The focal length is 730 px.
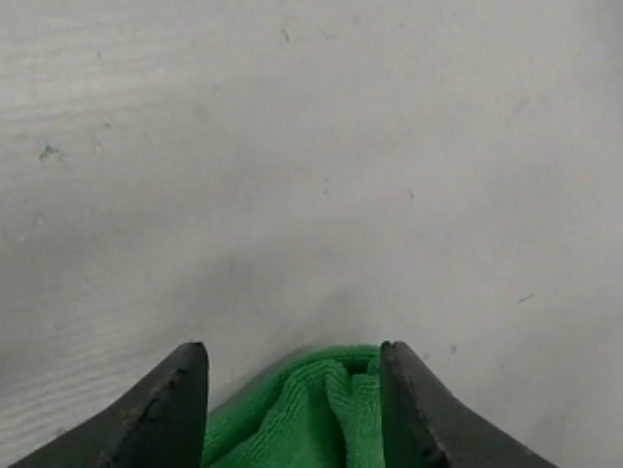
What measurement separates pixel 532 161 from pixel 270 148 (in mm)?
133

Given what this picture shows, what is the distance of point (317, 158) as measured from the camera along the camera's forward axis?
249 millimetres

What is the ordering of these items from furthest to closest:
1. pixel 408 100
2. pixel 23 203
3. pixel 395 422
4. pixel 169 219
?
pixel 408 100 → pixel 169 219 → pixel 23 203 → pixel 395 422

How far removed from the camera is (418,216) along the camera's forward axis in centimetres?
27.7

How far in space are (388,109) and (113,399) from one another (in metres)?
0.137

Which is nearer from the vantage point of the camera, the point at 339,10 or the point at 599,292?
the point at 339,10

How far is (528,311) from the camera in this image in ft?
1.041

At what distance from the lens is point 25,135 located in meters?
0.196

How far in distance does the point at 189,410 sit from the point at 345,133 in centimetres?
15.2

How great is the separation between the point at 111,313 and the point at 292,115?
8.7 cm

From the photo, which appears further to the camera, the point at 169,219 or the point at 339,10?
the point at 339,10

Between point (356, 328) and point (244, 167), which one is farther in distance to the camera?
point (356, 328)

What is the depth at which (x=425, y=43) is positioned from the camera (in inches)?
10.84

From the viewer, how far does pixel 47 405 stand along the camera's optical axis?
202 mm

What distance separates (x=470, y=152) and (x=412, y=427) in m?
0.209

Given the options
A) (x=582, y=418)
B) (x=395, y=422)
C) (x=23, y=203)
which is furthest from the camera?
(x=582, y=418)

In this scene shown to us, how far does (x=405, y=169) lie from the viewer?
272mm

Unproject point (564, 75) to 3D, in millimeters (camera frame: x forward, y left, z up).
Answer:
(324, -114, 71)

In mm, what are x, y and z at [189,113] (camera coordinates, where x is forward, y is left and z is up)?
(222, 37, 37)

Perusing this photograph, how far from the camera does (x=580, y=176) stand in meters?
0.335

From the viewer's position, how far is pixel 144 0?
0.698 ft

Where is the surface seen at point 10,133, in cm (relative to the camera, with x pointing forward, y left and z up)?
(19.3, 7.9, 2.6)
